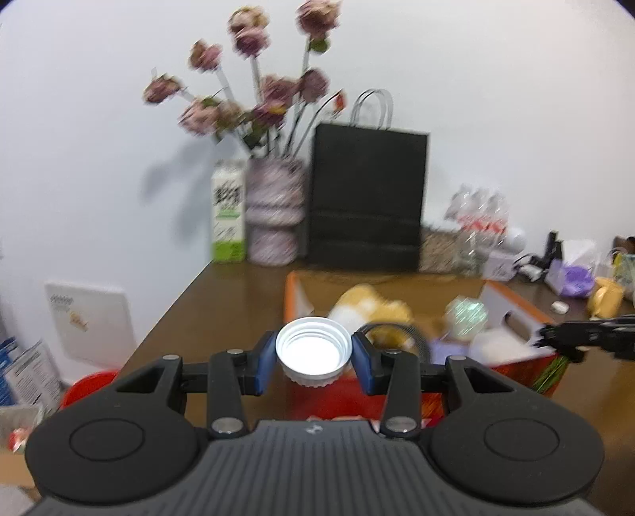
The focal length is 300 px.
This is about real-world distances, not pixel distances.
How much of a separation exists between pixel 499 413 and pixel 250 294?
1.583ft

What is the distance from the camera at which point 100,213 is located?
721mm

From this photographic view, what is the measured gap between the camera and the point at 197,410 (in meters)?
0.24

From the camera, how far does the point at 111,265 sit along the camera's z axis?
0.77m

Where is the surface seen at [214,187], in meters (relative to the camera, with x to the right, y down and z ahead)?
(-0.223, -0.175, 0.615)

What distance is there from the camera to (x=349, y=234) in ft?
2.12

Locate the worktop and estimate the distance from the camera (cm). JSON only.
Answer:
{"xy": [222, 294], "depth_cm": 50.3}

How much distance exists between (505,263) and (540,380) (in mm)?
503

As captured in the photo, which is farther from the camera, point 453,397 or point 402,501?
point 453,397

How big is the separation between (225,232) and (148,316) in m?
0.44

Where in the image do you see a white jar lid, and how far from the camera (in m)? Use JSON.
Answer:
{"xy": [314, 349], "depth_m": 0.139}

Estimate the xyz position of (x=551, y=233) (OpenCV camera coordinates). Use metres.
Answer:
(0.795, -0.109, 0.761)

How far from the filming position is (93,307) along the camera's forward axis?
2.633ft

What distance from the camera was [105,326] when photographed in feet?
2.71

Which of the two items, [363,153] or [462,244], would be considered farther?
[462,244]

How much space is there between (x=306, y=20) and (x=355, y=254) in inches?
19.21

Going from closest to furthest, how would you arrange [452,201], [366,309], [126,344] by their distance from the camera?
1. [366,309]
2. [452,201]
3. [126,344]

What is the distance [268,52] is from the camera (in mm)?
607

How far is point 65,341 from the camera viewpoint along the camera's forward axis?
2.778ft
